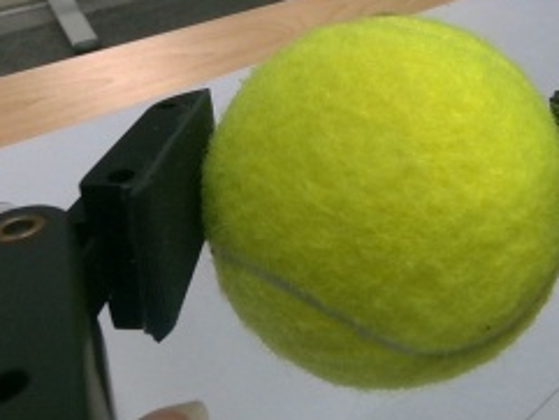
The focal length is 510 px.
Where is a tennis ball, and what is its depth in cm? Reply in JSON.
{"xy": [386, 196], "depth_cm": 5.9}
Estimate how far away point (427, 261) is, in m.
0.060
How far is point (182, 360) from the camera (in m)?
0.237
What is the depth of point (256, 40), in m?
0.459
